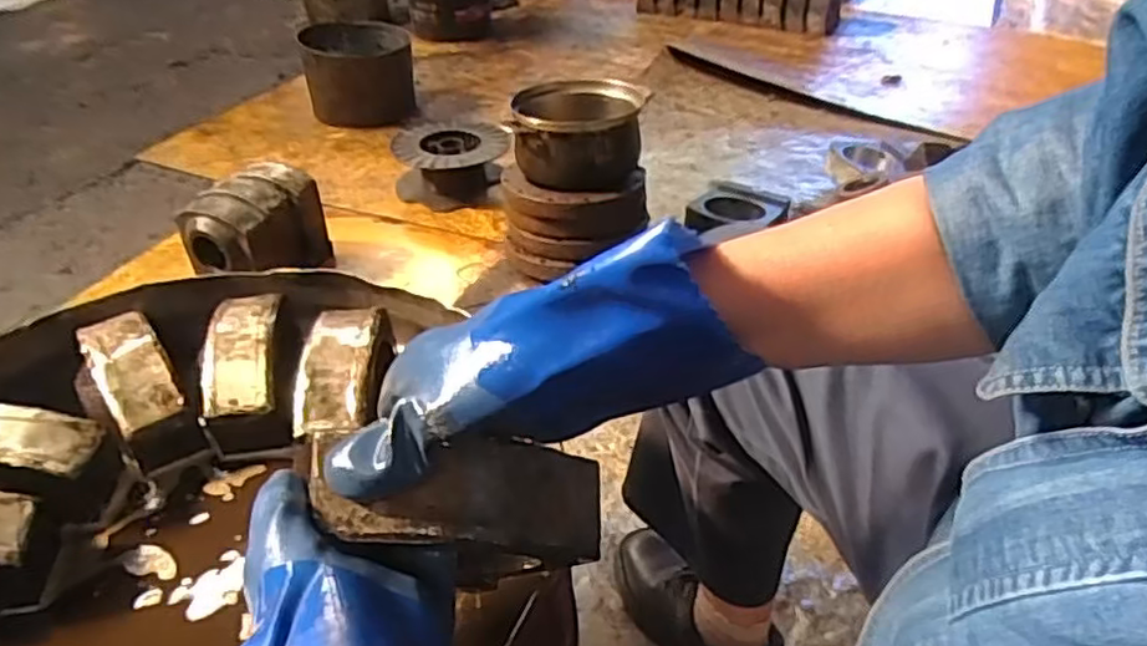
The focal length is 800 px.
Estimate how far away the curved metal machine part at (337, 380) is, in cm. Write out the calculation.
Endpoints: (358, 308), (333, 433)
Actual size ≈ 11.3 cm
Size in the image = √((358 - 333)² + (433 - 308)²) = 127 px
Depth = focal length × actual size / size in the image = 800 × 11.3 / 127 = 71.2 cm
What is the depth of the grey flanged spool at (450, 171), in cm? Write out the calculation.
Endpoints: (391, 146), (509, 146)
Actual size ≈ 25.0 cm
Size in the image = 509 - 391 = 118 px
Depth = focal length × actual size / size in the image = 800 × 25.0 / 118 = 169.5 cm
